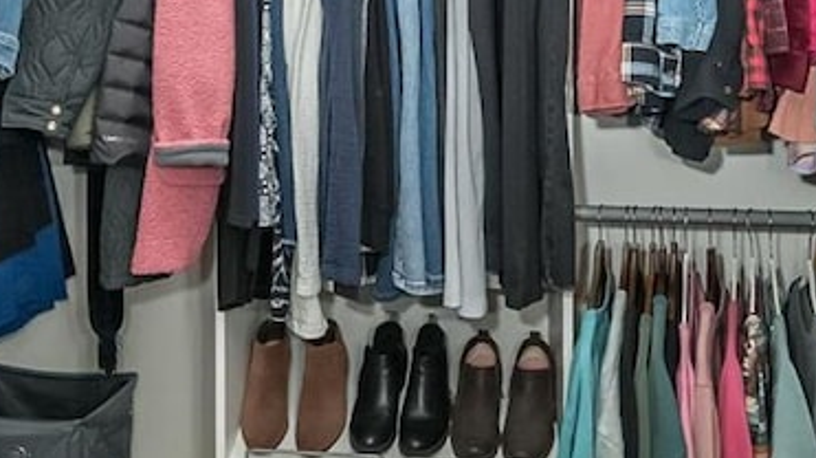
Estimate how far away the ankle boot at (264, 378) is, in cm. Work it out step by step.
Edges: (268, 319), (263, 454)
Physical span ≈ 26.3 cm
Span in pixels = √((268 − 263)² + (454 − 319)²) = 135 px
Focal length ≈ 1110 px
Distance = focal length × physical span / span in pixels = 1110 × 26.3 / 135 = 216.2 cm
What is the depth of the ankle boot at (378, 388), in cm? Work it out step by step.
Edges: (391, 318), (367, 457)
Physical span ≈ 27.0 cm
Span in pixels = √((391 − 367)² + (457 − 318)²) = 141 px
Distance = focal length × physical span / span in pixels = 1110 × 27.0 / 141 = 212.6 cm
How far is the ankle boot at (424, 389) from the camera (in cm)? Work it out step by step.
Edges: (435, 320), (421, 457)
Physical span ≈ 26.8 cm
Span in pixels = √((435 − 421)² + (457 − 320)²) = 138 px
Distance = focal length × physical span / span in pixels = 1110 × 26.8 / 138 = 215.6 cm
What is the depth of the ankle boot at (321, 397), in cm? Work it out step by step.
Edges: (330, 322), (320, 455)
Physical span ≈ 25.8 cm
Span in pixels = √((330 − 320)² + (455 − 322)²) = 133 px
Distance = focal length × physical span / span in pixels = 1110 × 25.8 / 133 = 215.3 cm
